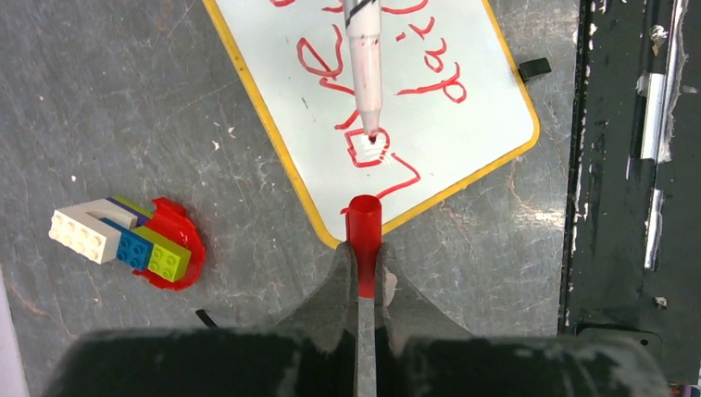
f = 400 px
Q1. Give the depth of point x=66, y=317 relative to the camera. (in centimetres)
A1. It's about 55.2 cm away.

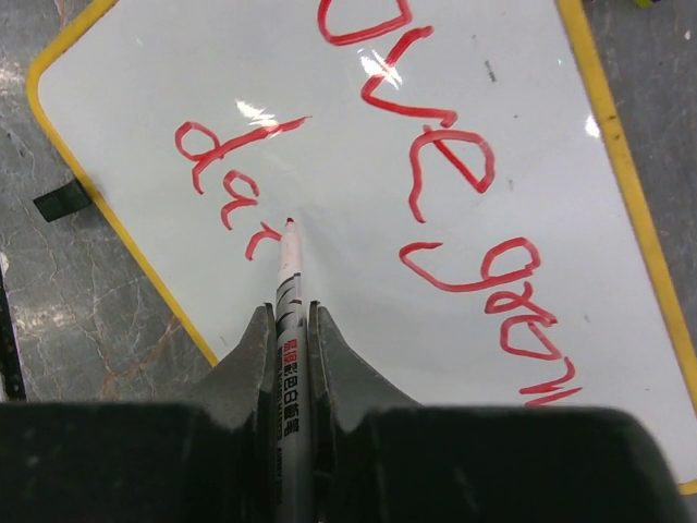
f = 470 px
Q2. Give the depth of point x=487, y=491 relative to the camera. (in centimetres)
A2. It's about 3.2 cm away.

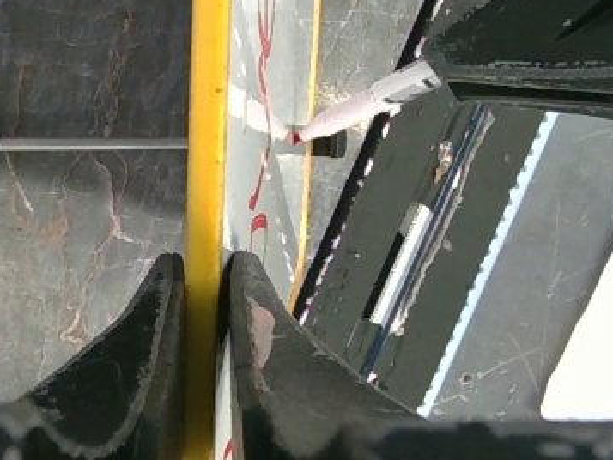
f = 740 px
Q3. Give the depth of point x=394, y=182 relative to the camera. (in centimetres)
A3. It's about 39.8 cm away.

